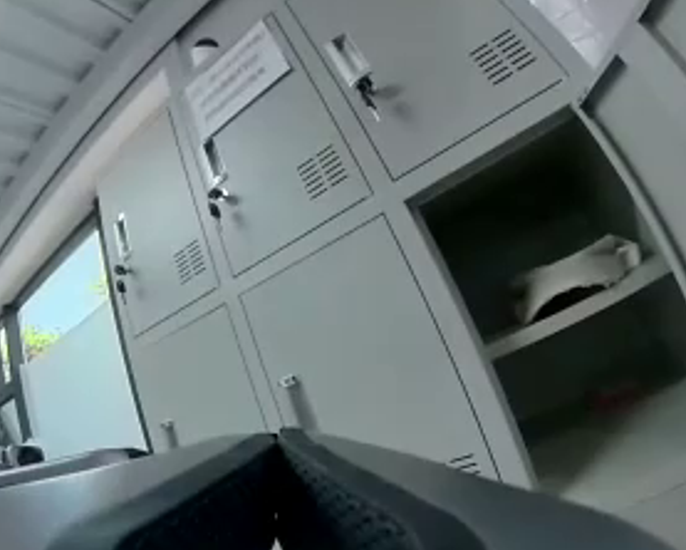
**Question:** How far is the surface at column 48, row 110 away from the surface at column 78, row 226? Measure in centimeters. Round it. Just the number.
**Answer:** 80

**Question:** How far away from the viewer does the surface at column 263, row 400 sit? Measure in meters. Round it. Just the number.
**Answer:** 0.55

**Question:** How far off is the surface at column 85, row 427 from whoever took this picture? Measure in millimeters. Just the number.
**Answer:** 1915

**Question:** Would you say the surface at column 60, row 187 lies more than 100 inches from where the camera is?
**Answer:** no

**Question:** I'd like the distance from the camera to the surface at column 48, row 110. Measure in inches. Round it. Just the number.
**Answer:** 60

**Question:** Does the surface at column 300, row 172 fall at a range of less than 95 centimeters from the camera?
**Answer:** yes

